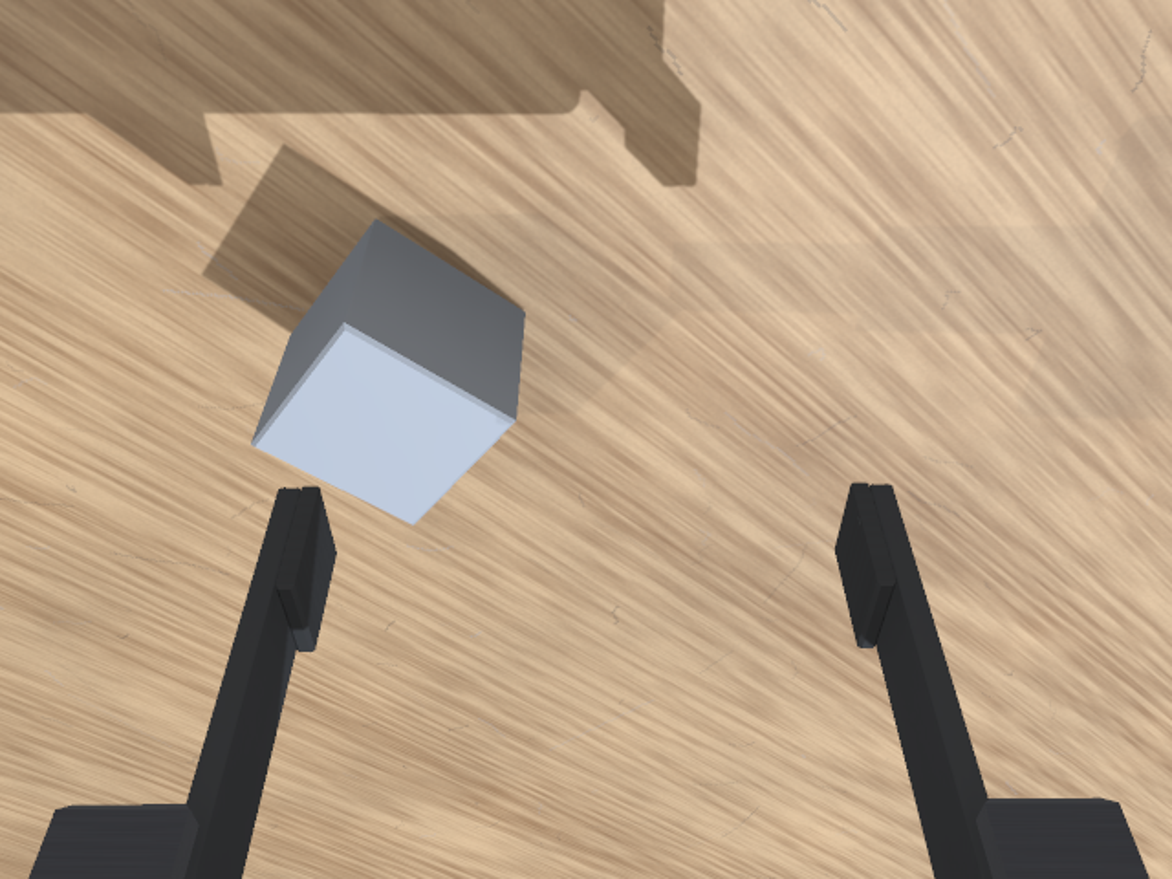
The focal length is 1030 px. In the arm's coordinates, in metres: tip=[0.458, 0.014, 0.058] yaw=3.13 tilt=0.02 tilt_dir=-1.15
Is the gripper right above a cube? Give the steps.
Cube: at (396, 378)
Spot straight below the gripper: (587, 278)
Error right in the image ≈ -0.030 m
Error up in the image ≈ 0.003 m
Image right, in the arm's axes = (cos(yaw), sin(yaw)) = (cos(3.13), sin(3.13)) = (-1.000, 0.012)
Image up, in the arm's axes = (-sin(yaw), cos(yaw)) = (-0.012, -1.000)
Move = error right × image right + error up × image up = -0.030 × (-1.000, 0.012) + 0.003 × (-0.012, -1.000) = (0.030, -0.003) m
Goal = tip + move = (0.458, 0.014) + (0.030, -0.003) = (0.488, 0.011) m
Distance to move = √(0.030² + (-0.003)²) = 0.030 m
Lined up (within 0.02 m)? 0.030 ≥ 0.02, so no
